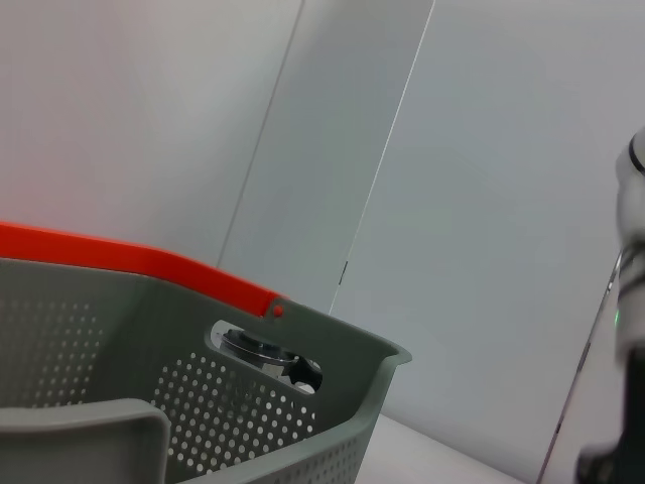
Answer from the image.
In camera coordinates, point column 288, row 458 has a depth of 27cm.
In terms of distance to the camera, between point column 58, row 395 and point column 529, row 92 the larger belongs to point column 529, row 92.
Looking through the camera, point column 554, row 437 is about 87cm away.
Out of point column 462, row 356 and point column 129, row 319, closest to the camera is point column 129, row 319.
